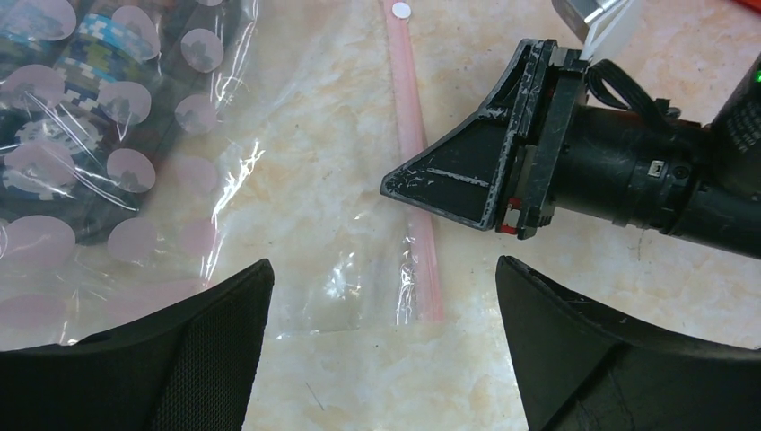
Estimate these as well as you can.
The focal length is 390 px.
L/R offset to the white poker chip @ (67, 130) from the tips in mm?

left 178

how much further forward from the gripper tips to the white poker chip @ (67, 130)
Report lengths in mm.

92

